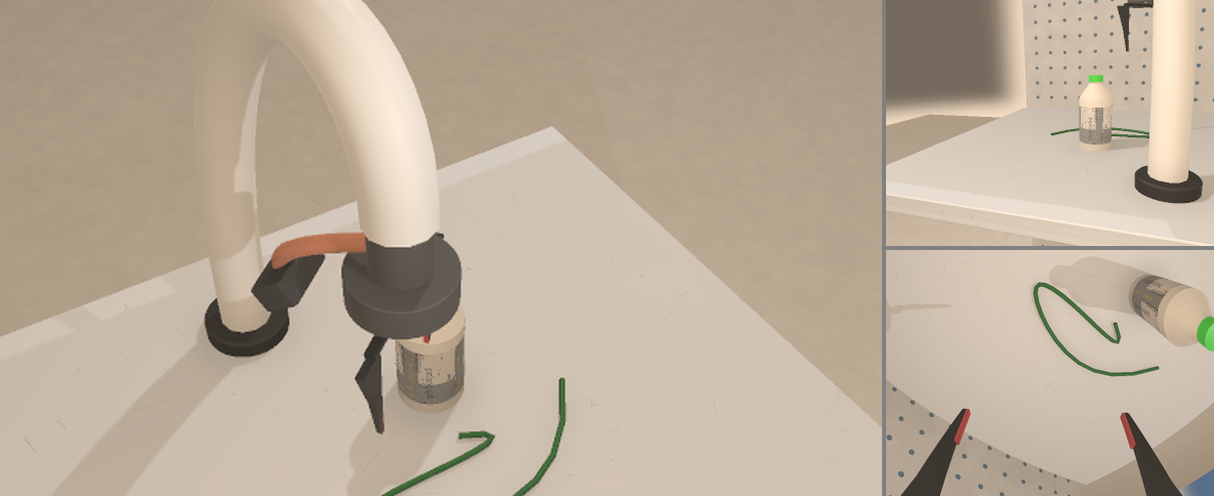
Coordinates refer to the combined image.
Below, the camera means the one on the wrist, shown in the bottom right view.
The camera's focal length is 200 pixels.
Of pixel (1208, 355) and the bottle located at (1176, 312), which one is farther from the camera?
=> pixel (1208, 355)
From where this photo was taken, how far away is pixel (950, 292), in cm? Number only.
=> 25.9
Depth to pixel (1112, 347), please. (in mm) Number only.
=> 312
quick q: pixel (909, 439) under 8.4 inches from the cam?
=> No
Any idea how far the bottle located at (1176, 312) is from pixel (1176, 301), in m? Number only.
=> 0.012
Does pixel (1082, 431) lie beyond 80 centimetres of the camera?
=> No
